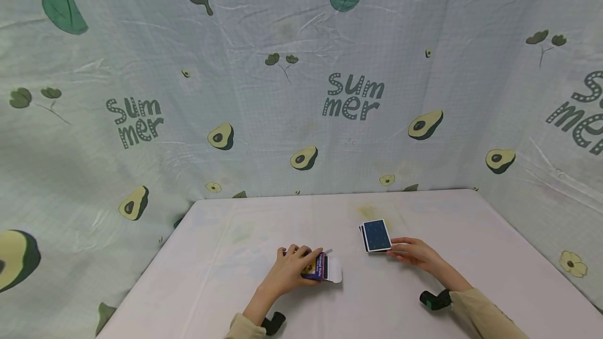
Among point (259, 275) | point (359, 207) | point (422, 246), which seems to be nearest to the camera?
point (422, 246)

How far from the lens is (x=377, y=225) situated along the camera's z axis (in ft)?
2.044

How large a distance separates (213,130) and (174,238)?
1.235 ft

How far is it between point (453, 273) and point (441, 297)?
2.25 inches

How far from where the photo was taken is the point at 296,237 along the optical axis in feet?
2.135

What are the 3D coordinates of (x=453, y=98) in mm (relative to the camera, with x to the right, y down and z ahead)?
(396, -211, 595)

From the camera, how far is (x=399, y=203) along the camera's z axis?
29.27 inches

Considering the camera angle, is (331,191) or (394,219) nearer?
(394,219)

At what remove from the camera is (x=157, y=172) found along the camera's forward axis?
63.6 cm

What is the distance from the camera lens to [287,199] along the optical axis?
2.657ft

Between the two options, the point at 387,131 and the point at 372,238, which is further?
the point at 387,131

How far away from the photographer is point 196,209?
2.564 ft

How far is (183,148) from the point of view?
0.704m

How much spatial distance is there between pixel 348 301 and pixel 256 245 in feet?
0.941

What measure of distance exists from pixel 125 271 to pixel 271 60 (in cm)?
65.8

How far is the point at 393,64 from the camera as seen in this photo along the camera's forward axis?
21.63 inches

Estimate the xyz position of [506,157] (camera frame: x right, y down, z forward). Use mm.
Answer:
(550, -37, 614)

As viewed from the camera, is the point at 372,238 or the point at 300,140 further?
the point at 300,140

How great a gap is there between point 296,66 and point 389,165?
435 mm

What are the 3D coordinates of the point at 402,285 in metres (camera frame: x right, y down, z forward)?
(0.216, 0.280, 0.494)

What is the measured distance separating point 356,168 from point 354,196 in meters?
0.129

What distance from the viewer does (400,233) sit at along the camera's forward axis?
62.4 centimetres

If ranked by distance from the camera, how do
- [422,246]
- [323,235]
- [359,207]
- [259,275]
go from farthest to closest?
[359,207] > [323,235] > [259,275] > [422,246]
